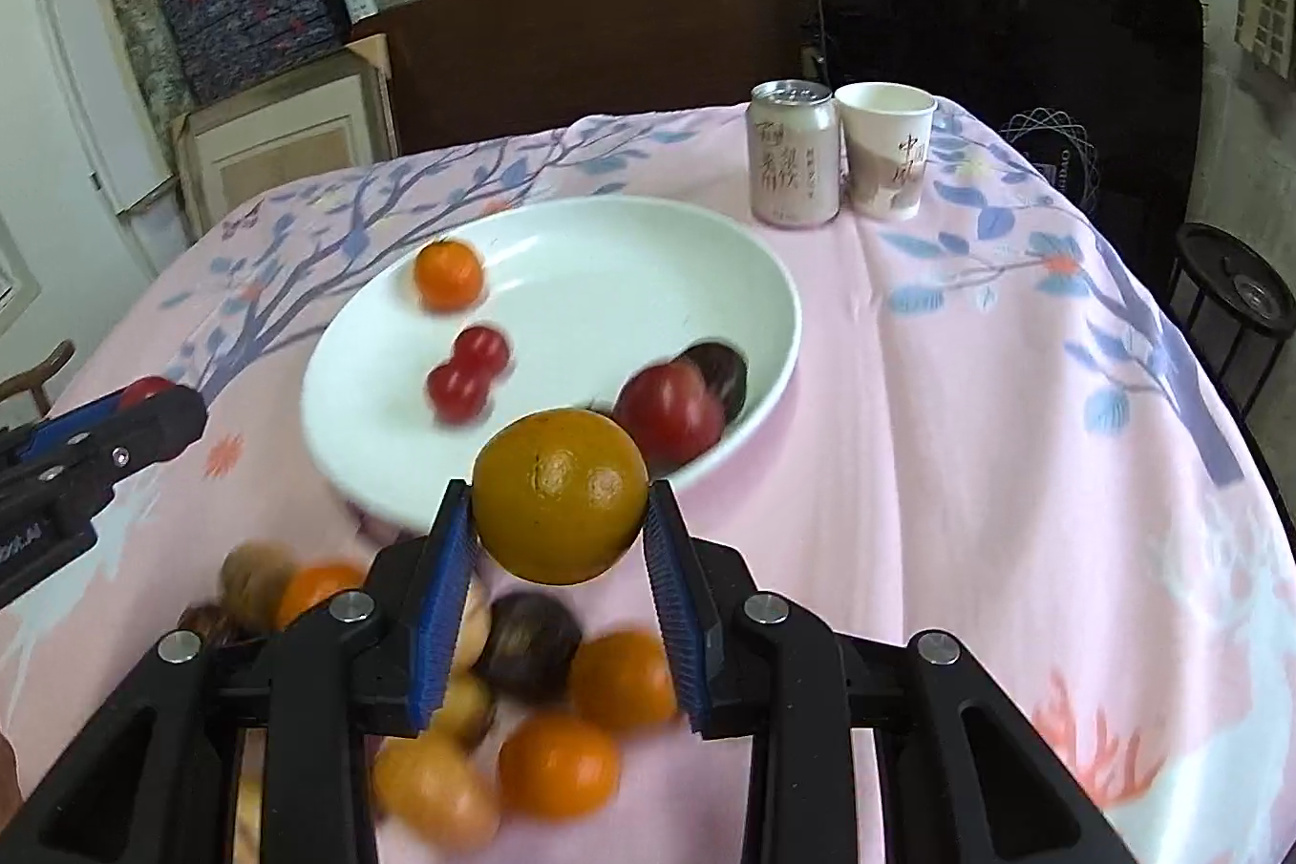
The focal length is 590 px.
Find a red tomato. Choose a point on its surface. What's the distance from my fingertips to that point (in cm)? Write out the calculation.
Where the fingertips would meet: at (566, 510), depth ≈ 12.9 cm
Red tomato: at (666, 406), depth ≈ 21.1 cm
Forward = object depth - fingertip depth = 21.1 - 12.9 = 8.2 cm
Right of the fingertips ≈ 3.7 cm
Down from the fingertips ≈ -1.6 cm
Straight-line distance = sqrt(forward^2 + right^2 + down^2) = sqrt(8.2^2 + 3.7^2 + (-1.6)^2) = 9.1 cm
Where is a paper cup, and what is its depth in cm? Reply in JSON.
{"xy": [883, 117], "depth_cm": 31.0}
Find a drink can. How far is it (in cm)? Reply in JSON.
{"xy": [794, 121], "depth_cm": 32.8}
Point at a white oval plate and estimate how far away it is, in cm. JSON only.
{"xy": [597, 285], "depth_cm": 36.0}
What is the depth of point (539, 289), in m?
0.37
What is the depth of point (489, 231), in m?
0.39
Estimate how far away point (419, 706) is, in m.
0.07
